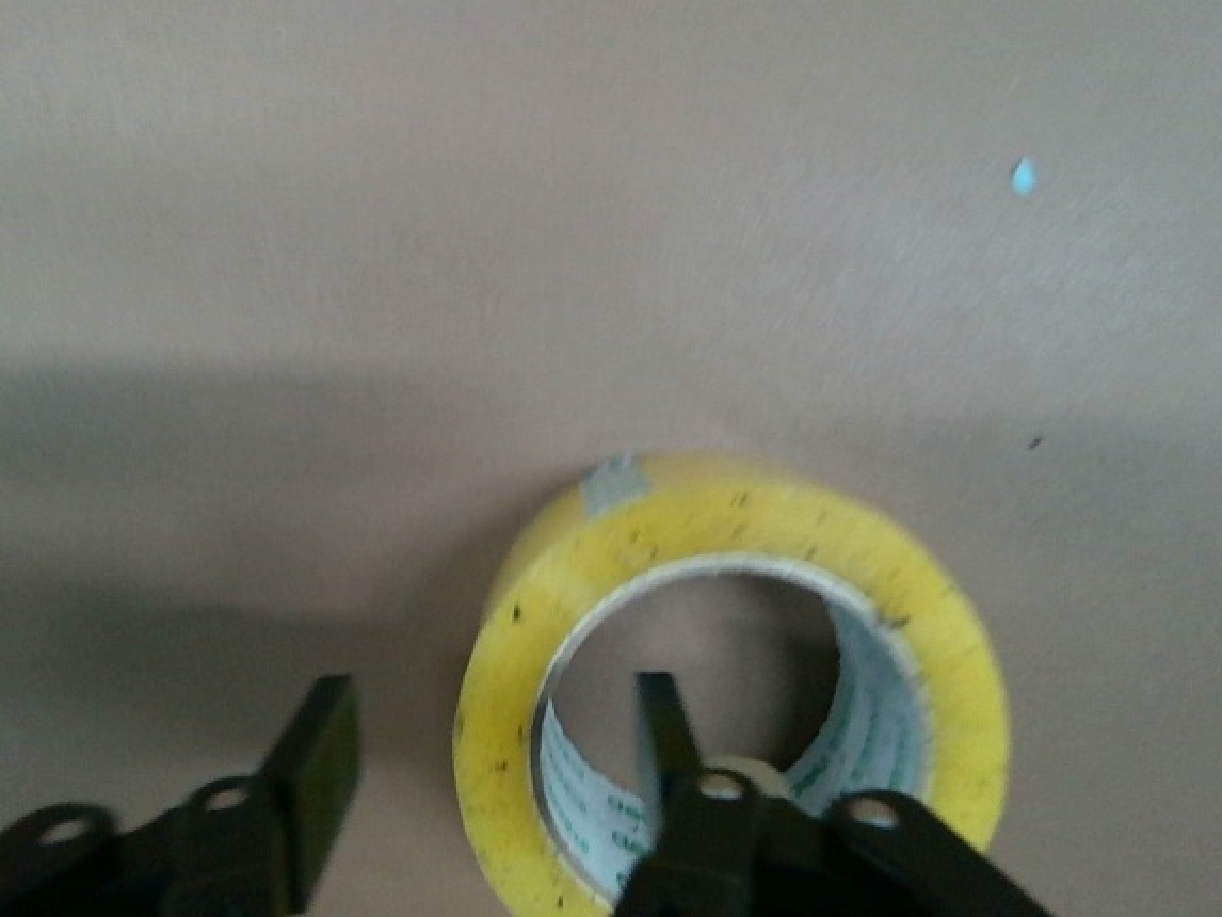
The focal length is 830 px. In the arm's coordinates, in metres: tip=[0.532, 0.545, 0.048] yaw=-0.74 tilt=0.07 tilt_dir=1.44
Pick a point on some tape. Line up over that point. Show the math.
Tape: pixel (760, 532)
Going straight down, the gripper lands at: (496, 709)
Offset right in the image ~ 0.051 m
Offset up in the image ~ 0.036 m
Image right, in the arm's axes = (cos(yaw), sin(yaw)) = (cos(-0.74), sin(-0.74)) = (0.738, -0.674)
Image up, in the arm's axes = (-sin(yaw), cos(yaw)) = (0.674, 0.738)
Move = offset right * image right + offset up * image up = 0.051 * (0.738, -0.674) + 0.036 * (0.674, 0.738) = (0.062, -0.008) m
New position = tip + move = (0.532, 0.545) + (0.062, -0.008) = (0.594, 0.537) m
Length of the move = sqrt(0.062**2 + (-0.008)**2) = 0.063 m
Already lined up (within 0.02 m)? 0.063 >= 0.02, so no
